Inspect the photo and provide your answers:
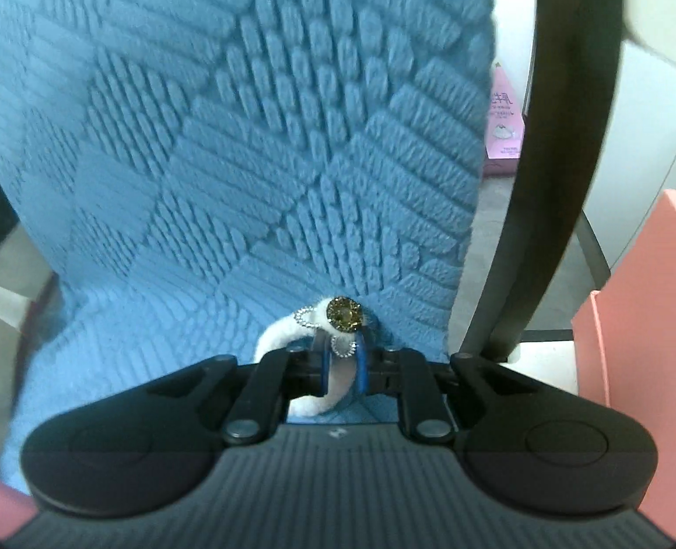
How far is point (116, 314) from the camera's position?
0.235m

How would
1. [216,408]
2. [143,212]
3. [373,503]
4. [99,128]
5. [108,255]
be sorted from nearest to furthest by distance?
1. [373,503]
2. [216,408]
3. [99,128]
4. [143,212]
5. [108,255]

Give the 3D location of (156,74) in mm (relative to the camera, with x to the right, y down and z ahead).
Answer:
(-73, -79, 97)

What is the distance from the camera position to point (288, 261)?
166 millimetres

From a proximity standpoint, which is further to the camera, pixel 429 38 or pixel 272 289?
pixel 272 289

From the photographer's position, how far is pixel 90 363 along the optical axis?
20.7 cm

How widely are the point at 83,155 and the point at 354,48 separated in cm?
16.1

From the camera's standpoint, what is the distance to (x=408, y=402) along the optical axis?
0.219ft

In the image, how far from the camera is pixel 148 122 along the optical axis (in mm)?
116

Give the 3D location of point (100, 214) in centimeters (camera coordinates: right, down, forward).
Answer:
(-15.7, -3.7, 17.1)

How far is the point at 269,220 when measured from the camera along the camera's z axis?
14.8 cm

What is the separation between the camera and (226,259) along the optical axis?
0.588 ft

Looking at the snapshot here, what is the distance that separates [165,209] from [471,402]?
16.6 cm

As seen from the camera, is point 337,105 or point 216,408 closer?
point 216,408

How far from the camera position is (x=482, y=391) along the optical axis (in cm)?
6.7

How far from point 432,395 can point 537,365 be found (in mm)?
154

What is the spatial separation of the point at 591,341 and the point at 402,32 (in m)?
0.203
